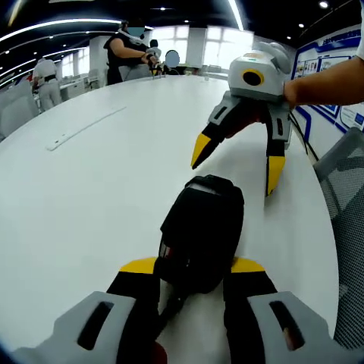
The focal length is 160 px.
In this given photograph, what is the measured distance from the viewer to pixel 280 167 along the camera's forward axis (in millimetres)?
175

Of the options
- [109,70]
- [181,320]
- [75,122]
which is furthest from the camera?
[109,70]

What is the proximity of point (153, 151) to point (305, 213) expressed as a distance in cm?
28.2

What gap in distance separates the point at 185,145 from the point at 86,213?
0.708 ft

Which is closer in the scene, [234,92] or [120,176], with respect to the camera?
[234,92]

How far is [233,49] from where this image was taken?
366.9 cm

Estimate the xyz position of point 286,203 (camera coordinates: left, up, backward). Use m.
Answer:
(-0.161, -0.032, -0.209)

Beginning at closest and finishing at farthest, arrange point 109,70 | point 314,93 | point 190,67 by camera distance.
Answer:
point 314,93, point 109,70, point 190,67

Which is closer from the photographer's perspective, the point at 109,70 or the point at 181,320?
the point at 181,320

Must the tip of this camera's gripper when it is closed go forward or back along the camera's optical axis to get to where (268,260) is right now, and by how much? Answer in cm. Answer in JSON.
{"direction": "forward", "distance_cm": 3.2}

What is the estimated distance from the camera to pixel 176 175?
0.799 ft

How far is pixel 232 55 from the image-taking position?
3.844m

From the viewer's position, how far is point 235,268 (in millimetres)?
87

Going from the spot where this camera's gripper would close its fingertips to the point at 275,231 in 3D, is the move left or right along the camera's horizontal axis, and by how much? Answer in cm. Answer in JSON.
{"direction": "right", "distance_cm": 10.4}

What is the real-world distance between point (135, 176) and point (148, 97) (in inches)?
21.07

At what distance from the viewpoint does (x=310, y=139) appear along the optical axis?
80.42 inches

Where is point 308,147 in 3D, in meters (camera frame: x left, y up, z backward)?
(-2.166, 0.631, -2.069)

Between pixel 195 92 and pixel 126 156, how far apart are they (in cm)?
67.3

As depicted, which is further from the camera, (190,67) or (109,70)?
(190,67)

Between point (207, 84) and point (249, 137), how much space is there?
949mm

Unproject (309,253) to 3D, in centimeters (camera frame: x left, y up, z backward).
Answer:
(-16.6, -9.5, -14.4)

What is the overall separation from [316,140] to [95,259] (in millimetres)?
2927

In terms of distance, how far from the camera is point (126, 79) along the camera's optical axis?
114.7cm

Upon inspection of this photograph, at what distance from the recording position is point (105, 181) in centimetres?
22.6

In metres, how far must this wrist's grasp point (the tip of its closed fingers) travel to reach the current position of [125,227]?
0.101

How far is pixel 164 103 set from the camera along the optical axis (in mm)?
542

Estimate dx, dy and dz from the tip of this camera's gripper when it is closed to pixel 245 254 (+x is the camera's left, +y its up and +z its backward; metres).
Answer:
(-0.053, -0.019, -0.038)
